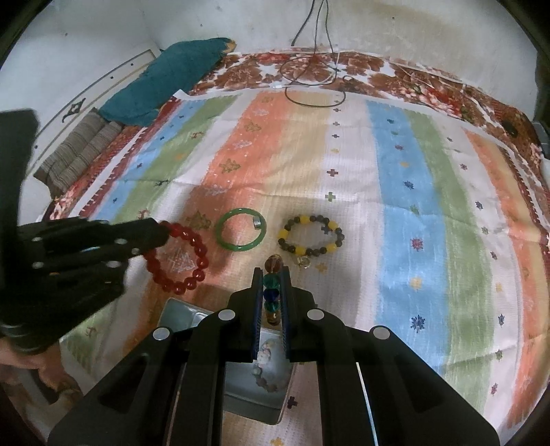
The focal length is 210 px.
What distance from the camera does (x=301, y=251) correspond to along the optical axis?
0.277 metres

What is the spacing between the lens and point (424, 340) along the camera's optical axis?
18.3cm

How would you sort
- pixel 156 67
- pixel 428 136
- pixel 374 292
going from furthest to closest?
pixel 156 67 > pixel 428 136 > pixel 374 292

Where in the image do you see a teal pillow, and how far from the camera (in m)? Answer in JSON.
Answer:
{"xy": [165, 82], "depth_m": 0.594}

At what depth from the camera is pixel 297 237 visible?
290 millimetres

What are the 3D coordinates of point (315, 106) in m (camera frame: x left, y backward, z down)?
(-0.105, -0.475, -0.305)

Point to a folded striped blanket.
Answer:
(79, 151)

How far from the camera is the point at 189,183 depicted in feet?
1.209

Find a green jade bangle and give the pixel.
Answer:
[240,234]

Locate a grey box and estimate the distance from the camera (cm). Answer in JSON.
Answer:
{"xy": [178, 310], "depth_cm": 18.7}

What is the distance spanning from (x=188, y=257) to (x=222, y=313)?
23.0cm

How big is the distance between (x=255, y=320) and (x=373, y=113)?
56.1 cm

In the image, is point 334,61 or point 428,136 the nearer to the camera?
point 428,136

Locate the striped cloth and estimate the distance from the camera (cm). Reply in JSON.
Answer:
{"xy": [412, 206], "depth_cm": 28.8}

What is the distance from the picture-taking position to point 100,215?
36.5cm

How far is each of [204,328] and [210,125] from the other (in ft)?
1.712

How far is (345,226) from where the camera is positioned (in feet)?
0.942

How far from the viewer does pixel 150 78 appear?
0.578 m

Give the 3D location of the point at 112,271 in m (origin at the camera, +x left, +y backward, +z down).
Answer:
(0.083, -0.084, 0.024)

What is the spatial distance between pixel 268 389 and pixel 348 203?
276 millimetres

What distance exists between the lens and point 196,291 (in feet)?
0.848

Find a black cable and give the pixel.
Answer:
[309,79]

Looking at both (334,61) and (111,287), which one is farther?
(334,61)
